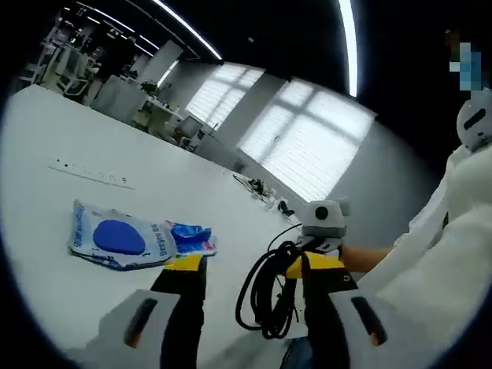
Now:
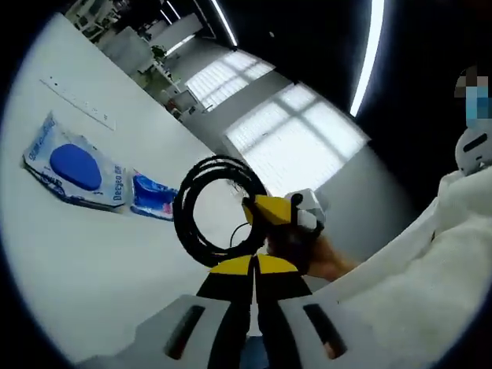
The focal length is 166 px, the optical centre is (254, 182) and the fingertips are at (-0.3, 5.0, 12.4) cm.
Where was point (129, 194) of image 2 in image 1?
[172, 246]
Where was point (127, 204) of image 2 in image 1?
[173, 255]
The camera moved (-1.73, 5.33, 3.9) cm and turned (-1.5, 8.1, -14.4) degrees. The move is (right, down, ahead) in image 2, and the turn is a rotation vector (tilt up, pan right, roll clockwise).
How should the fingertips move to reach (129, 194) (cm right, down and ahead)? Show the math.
Match in image 1: (172, 246)
Lens distortion: too large to triangulate
Estimated depth ~ 23.1 cm
Right of the camera ~ -22.0 cm
Down from the camera ~ 2.2 cm
Offset = (right, down, depth) - fingertips = (-22.0, 2.2, 23.1) - (-0.3, 5.0, 12.4) = (-21.7, -2.8, 10.7) cm
Is that point where the fingertips would close? no
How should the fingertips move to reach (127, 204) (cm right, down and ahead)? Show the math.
Match in image 1: (173, 255)
Lens distortion: too large to triangulate
Estimated depth ~ 23.5 cm
Right of the camera ~ -23.0 cm
Down from the camera ~ 4.2 cm
Offset = (right, down, depth) - fingertips = (-23.0, 4.2, 23.5) - (-0.3, 5.0, 12.4) = (-22.7, -0.8, 11.1) cm
Is that point where the fingertips would close? no
